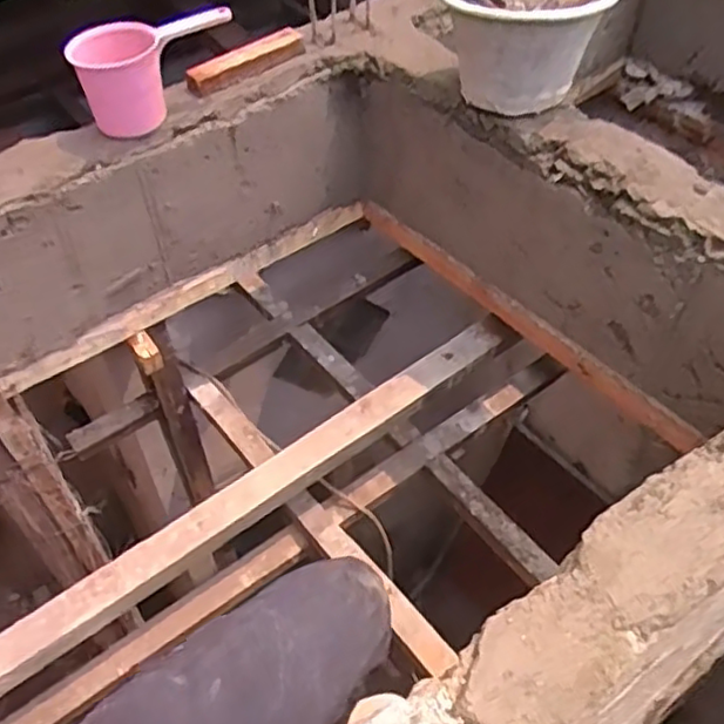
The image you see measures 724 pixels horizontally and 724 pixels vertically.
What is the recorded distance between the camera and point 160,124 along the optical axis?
1219mm

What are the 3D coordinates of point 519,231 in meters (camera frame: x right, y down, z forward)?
(0.260, -0.217, 1.292)

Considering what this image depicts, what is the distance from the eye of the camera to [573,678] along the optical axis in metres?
0.63

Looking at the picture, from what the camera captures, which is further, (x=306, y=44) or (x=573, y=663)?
(x=306, y=44)

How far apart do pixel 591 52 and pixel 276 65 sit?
82.8 cm

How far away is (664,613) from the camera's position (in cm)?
67.6

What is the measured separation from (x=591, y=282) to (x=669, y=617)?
2.074 feet

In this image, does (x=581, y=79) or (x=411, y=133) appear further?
(x=581, y=79)

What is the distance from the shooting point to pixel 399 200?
5.066 ft

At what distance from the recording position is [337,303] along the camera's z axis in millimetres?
1865

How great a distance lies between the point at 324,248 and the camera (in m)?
2.25

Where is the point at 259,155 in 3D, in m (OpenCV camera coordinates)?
(-0.187, -0.369, 1.342)

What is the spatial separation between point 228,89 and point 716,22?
3.481 feet

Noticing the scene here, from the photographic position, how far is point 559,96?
115.1 cm

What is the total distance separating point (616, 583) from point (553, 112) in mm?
745

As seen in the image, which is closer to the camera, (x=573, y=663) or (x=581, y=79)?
(x=573, y=663)

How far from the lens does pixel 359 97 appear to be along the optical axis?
4.478 feet

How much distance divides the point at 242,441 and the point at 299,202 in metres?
0.51

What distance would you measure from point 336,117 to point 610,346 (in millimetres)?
634

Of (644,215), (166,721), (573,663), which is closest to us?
(166,721)

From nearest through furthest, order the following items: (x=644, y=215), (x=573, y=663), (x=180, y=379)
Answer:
(x=573, y=663), (x=644, y=215), (x=180, y=379)

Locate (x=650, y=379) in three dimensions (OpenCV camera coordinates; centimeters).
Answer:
(44.0, 2.9, 119.1)

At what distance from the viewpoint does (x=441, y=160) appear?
1.35 m
